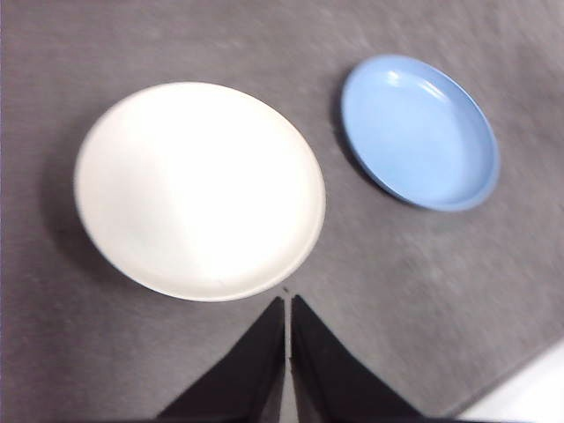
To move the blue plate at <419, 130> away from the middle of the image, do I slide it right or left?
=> Right
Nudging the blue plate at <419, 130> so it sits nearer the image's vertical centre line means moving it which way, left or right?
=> Left
